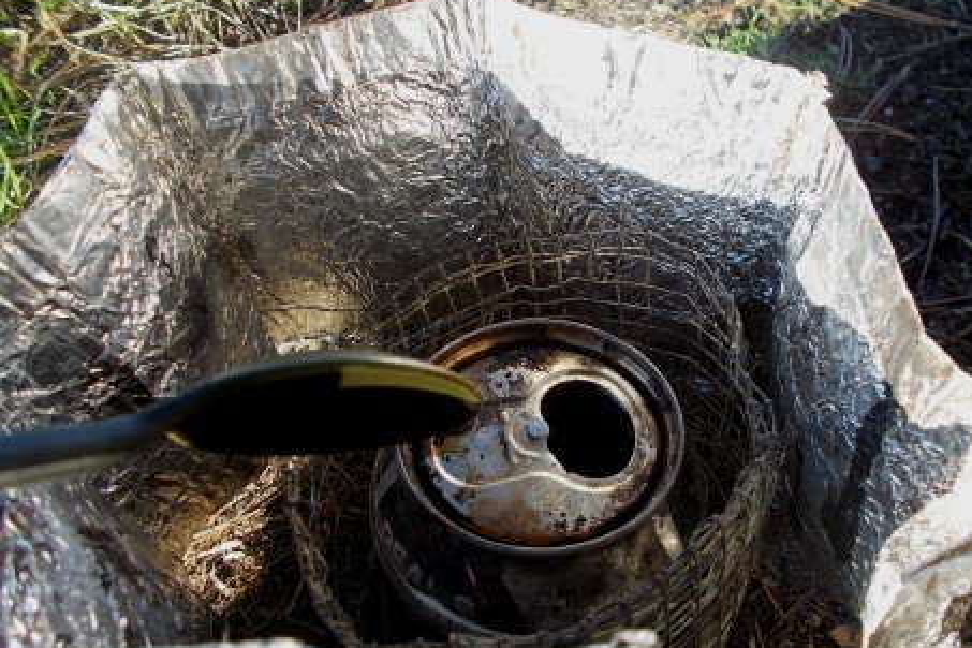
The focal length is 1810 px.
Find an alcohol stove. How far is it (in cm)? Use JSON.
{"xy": [535, 483], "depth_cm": 31.9}
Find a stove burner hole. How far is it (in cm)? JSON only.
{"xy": [588, 430], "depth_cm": 34.7}
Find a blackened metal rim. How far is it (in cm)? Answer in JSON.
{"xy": [593, 350], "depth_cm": 34.1}
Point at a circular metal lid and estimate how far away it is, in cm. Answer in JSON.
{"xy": [552, 434], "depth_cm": 34.8}
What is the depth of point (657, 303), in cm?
37.0
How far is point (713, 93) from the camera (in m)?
0.337
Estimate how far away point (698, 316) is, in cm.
35.7
